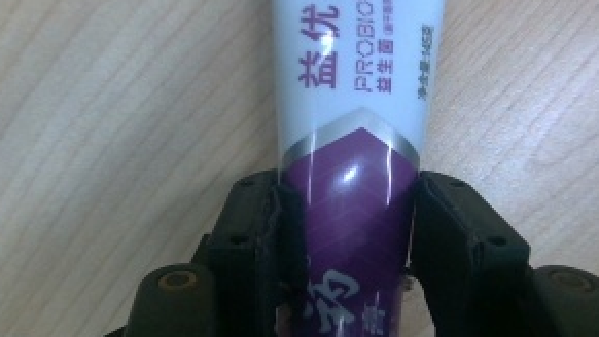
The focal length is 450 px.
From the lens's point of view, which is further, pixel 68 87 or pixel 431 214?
pixel 68 87

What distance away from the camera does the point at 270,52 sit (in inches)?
4.51

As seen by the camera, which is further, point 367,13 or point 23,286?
point 23,286

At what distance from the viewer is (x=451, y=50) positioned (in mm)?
114

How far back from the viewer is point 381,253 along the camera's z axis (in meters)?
0.084

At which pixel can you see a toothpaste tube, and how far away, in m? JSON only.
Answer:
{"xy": [355, 134], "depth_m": 0.084}

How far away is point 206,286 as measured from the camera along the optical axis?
2.72 inches

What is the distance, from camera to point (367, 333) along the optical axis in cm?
8.3

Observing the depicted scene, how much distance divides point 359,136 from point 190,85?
0.052 m

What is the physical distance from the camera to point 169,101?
116 millimetres

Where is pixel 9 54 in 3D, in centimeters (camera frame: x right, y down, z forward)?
(-7.4, -2.9, 11.6)

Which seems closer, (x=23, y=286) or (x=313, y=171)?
(x=313, y=171)

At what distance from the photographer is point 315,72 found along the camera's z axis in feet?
0.275

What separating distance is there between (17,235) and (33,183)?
1.5 centimetres

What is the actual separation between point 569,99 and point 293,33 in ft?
0.250

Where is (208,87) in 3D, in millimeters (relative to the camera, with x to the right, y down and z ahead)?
(-23, -21, 115)

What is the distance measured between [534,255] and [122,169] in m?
0.111

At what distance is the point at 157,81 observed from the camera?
115 mm
